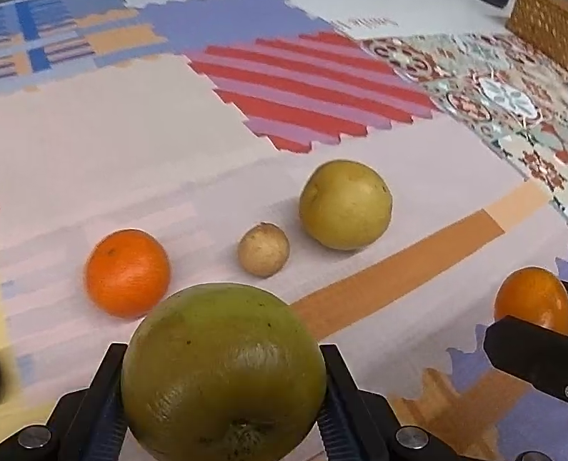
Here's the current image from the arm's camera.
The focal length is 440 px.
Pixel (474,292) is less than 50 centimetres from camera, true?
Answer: Yes
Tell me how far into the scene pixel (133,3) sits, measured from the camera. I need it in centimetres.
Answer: Approximately 47.1 centimetres
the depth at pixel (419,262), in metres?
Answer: Approximately 0.253 metres
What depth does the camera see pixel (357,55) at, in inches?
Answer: Approximately 16.9 inches
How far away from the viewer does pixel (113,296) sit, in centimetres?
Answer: Approximately 17.9 centimetres
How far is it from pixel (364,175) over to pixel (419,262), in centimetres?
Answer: Approximately 6.8 centimetres
